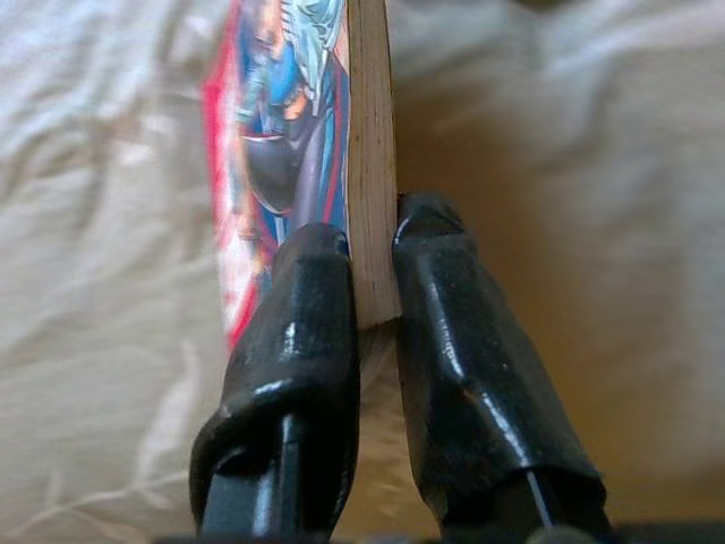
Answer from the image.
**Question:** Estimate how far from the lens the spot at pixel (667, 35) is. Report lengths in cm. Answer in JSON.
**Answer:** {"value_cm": 15.1}

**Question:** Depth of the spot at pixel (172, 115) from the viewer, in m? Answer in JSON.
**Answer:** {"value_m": 0.259}

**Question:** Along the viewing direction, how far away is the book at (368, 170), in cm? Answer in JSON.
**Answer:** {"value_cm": 8.4}

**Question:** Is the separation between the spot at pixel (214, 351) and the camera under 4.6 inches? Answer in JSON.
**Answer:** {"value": false}

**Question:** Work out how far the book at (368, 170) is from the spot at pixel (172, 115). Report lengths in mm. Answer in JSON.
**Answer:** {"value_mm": 217}

